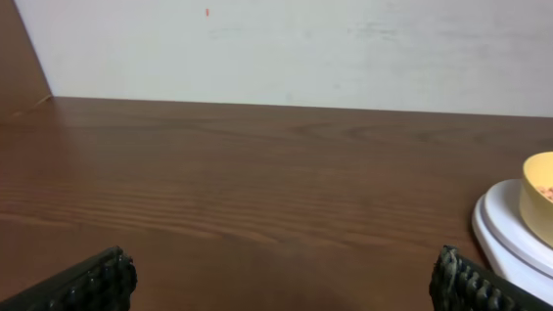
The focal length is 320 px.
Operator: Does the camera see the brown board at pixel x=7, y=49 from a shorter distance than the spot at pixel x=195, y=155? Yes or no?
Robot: no
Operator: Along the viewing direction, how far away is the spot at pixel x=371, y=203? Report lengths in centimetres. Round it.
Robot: 36
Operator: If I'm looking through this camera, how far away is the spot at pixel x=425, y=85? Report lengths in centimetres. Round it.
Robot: 56
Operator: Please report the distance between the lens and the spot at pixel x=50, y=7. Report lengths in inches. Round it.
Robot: 22
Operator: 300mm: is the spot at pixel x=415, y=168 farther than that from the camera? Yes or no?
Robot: yes
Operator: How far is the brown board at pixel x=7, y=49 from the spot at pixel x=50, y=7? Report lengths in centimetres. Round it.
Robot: 11
